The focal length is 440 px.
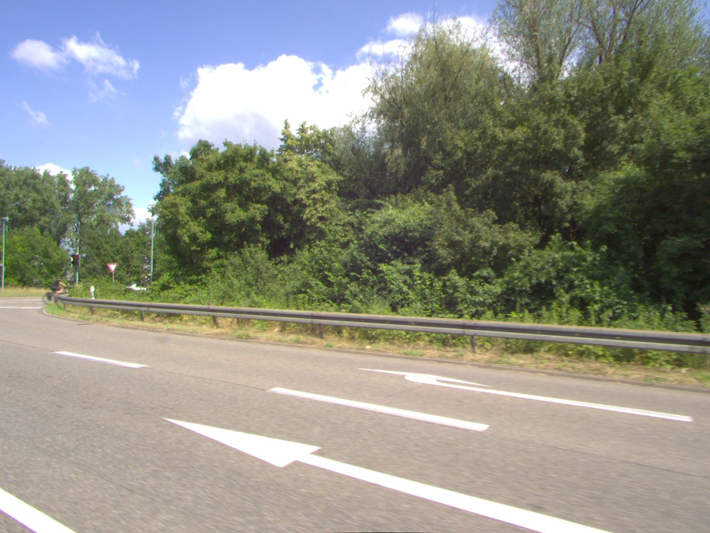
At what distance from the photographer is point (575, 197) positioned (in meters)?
13.1

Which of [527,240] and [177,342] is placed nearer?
[177,342]

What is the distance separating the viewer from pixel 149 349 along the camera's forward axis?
9.88m

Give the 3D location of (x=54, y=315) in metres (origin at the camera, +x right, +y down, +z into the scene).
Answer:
(-12.54, 1.96, 19.03)

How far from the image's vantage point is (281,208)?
2915 centimetres

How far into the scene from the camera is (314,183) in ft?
93.0

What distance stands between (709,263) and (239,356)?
10.5m

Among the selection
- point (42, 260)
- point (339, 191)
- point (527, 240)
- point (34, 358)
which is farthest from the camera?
point (42, 260)

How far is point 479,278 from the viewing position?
12.9 m

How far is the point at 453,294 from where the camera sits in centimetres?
1279

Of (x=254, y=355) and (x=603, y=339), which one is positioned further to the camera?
(x=254, y=355)

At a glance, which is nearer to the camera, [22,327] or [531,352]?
[531,352]

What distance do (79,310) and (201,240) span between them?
852 centimetres

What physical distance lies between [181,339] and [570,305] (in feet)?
32.9

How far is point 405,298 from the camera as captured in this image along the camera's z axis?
14.0 metres

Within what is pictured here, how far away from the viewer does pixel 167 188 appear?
34.7 metres

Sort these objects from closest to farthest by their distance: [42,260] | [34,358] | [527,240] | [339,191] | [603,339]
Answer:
[603,339]
[34,358]
[527,240]
[339,191]
[42,260]

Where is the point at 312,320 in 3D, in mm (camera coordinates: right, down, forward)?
(-1068, 1322, 11064)

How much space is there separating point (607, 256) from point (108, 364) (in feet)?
36.9

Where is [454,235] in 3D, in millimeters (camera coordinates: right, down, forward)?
(3185, -953, 13824)

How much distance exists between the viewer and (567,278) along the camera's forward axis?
10.8 m

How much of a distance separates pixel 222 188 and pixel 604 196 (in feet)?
71.6

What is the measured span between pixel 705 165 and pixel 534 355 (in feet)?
18.7
